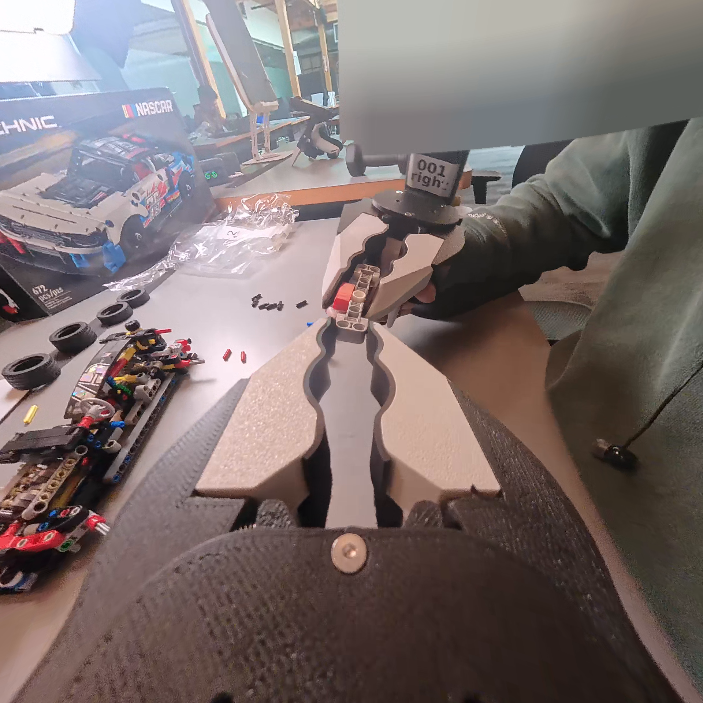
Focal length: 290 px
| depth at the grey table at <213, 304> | 443 mm |
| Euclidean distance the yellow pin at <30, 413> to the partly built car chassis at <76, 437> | 160 mm |
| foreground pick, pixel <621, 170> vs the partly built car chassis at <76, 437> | the partly built car chassis at <76, 437> |
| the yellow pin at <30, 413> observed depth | 304 mm |
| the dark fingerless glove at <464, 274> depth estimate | 310 mm |
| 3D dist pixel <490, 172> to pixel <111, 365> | 1483 mm |
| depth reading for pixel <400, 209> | 233 mm |
